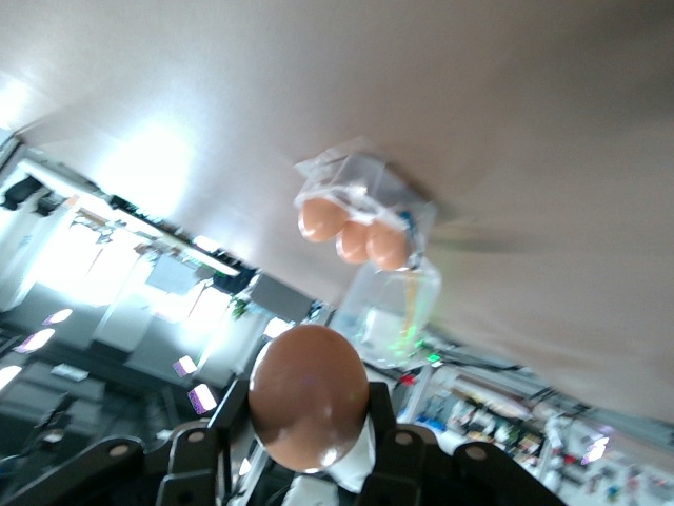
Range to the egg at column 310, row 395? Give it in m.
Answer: 0.15 m
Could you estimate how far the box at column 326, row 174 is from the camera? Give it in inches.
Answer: 13 in
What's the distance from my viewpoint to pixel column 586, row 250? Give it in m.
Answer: 0.28 m
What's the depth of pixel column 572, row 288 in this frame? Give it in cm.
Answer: 35 cm
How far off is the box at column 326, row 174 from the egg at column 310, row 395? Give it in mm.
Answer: 211 mm
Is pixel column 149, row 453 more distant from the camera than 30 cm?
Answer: No
